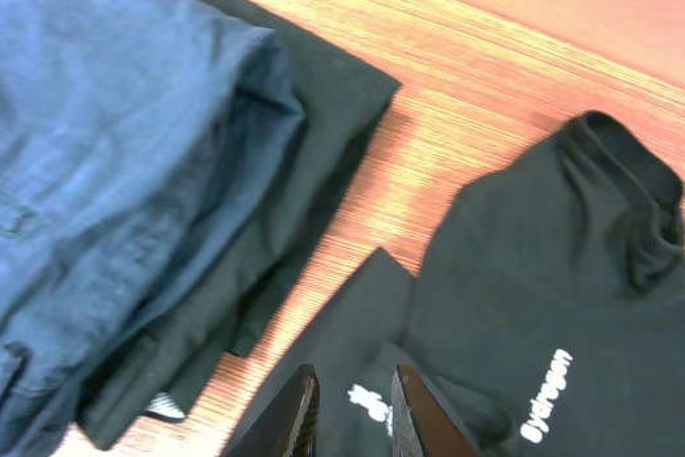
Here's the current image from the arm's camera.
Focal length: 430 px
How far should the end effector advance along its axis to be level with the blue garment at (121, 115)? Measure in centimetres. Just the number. 12.1
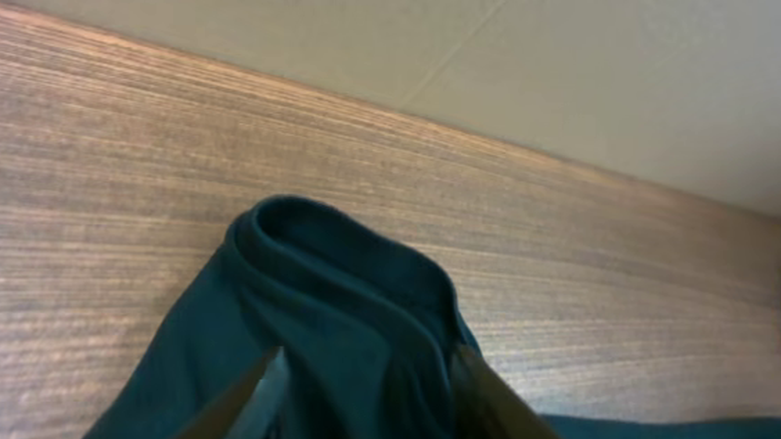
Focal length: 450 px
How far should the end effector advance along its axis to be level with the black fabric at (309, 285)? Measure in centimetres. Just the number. 8.6
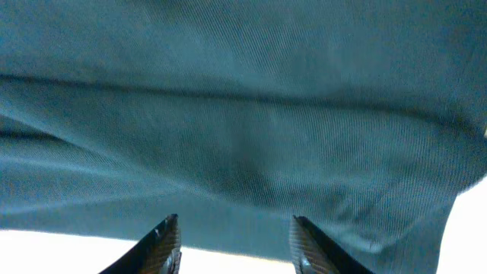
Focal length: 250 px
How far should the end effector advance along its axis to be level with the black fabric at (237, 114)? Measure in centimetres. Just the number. 4.3
